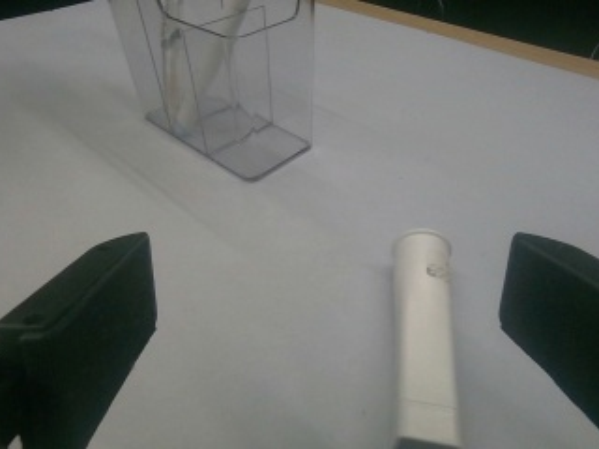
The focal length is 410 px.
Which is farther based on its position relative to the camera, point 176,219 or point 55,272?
point 176,219

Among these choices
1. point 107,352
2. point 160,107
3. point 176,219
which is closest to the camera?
point 107,352

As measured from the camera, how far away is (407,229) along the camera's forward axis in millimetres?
221

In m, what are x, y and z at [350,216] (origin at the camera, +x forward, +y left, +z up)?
(0.228, -0.028, 0.005)

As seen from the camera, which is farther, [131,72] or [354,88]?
[354,88]

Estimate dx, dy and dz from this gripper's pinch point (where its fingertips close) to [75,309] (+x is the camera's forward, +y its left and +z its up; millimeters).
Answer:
(-58, 35, -5)

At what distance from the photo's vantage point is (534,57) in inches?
17.14

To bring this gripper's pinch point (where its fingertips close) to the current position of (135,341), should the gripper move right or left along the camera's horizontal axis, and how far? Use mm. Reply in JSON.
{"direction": "left", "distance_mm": 34}

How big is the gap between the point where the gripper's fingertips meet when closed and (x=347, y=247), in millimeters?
100

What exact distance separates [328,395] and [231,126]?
148 millimetres

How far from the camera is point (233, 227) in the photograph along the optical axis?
0.22 metres

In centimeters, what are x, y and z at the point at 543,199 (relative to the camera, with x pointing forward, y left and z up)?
(23.9, -14.1, 1.5)

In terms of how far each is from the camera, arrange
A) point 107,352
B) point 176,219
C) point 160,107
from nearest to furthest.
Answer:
1. point 107,352
2. point 176,219
3. point 160,107

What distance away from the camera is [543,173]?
258 mm

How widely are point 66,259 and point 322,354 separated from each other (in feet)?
0.46

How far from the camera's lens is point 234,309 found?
18.3cm

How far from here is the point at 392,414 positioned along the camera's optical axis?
0.14m

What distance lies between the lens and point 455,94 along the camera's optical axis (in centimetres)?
33.3

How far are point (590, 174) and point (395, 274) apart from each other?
0.17 meters

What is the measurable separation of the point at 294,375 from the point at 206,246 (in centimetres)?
8.4

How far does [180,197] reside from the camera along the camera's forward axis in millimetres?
239

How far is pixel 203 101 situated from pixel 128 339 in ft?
0.62

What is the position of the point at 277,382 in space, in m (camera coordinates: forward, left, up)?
(0.159, 0.009, -0.062)

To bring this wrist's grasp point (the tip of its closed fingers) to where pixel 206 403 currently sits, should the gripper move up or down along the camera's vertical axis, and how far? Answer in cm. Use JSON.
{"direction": "down", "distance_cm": 6.1}

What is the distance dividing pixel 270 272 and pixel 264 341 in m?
0.04

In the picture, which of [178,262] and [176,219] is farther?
[176,219]

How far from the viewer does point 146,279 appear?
0.250ft
